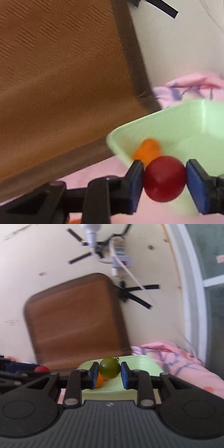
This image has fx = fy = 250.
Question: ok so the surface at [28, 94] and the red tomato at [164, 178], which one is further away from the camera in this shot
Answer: The surface at [28, 94] is farther.

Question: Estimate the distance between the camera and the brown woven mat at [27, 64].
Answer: 0.387 m.

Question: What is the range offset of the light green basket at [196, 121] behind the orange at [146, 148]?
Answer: Around 0.064 m deeper.

